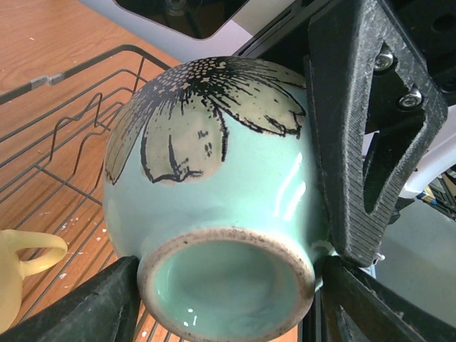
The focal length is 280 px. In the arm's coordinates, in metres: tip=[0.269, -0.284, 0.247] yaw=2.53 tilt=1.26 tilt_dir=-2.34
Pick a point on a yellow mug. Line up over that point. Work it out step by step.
Yellow mug: pixel (15, 270)
Spot straight below the gripper: (229, 273)
Gap right in the picture ≈ -0.095 m
Gap up in the picture ≈ 0.047 m
Picture right, in the arm's axes = (cos(yaw), sin(yaw)) = (cos(2.53), sin(2.53)) = (-0.819, 0.574)
Picture up, in the arm's axes = (-sin(yaw), cos(yaw)) = (-0.574, -0.819)
Move = gap right × picture right + gap up × picture up = -0.095 × (-0.819, 0.574) + 0.047 × (-0.574, -0.819) = (0.051, -0.093) m
Target = tip + move = (0.269, -0.284) + (0.051, -0.093) = (0.320, -0.377) m
Distance to move = √(0.051² + (-0.093)²) = 0.106 m
Lined up to begin with (within 0.02 m)? 0.106 ≥ 0.02, so no
